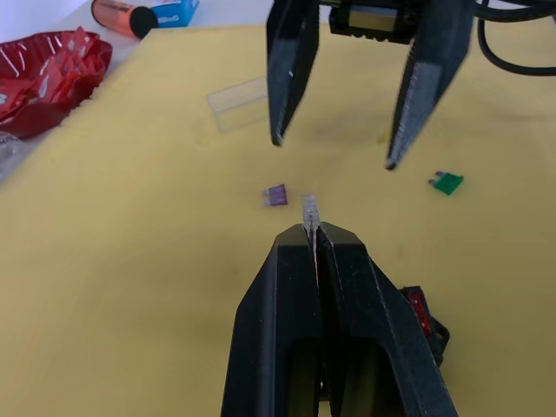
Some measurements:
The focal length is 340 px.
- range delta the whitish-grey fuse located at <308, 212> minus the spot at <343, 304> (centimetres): 3.9
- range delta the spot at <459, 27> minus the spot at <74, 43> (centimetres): -37.0
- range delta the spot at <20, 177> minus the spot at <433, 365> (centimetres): 27.1
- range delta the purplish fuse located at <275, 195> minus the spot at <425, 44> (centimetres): 14.3
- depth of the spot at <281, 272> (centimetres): 6.9
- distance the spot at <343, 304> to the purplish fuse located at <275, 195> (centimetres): 19.3
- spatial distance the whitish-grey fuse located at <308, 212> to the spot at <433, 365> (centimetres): 5.4
